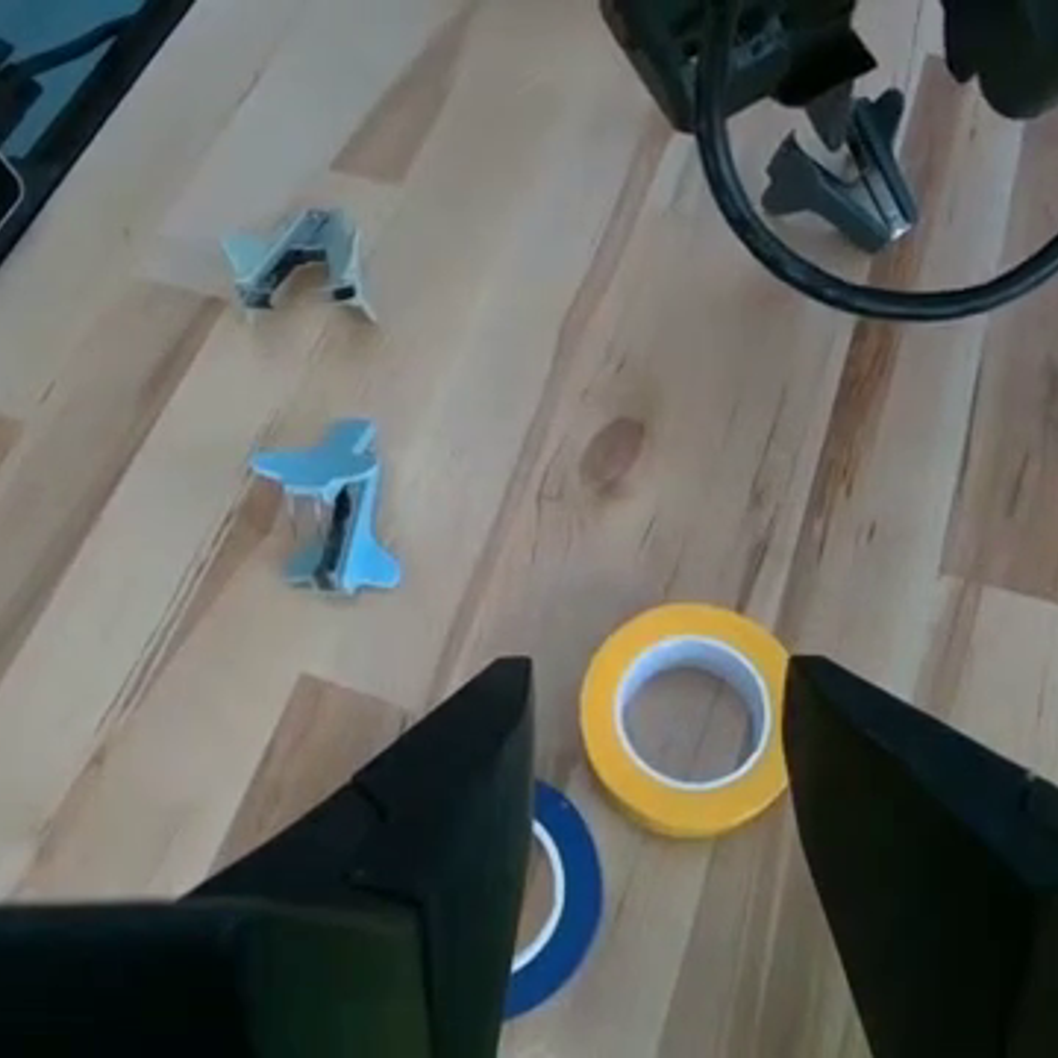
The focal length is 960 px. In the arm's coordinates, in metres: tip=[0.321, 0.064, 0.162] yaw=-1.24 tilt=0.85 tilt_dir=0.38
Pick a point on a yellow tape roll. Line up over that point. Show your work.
Yellow tape roll: pixel (686, 715)
Spot straight below the gripper: (652, 894)
Gap right in the picture ≈ 0.012 m
Gap up in the picture ≈ 0.050 m
Picture right, in the arm's axes = (cos(yaw), sin(yaw)) = (cos(-1.24), sin(-1.24)) = (0.325, -0.946)
Picture up, in the arm's axes = (-sin(yaw), cos(yaw)) = (0.946, 0.325)
Move = gap right * picture right + gap up * picture up = 0.012 * (0.325, -0.946) + 0.050 * (0.946, 0.325) = (0.051, 0.005) m
Goal = tip + move = (0.321, 0.064) + (0.051, 0.005) = (0.372, 0.069) m
Distance to move = sqrt(0.051^2 + 0.005^2) = 0.051 m
Lined up to begin with (within 0.02 m)? 0.051 >= 0.02, so no
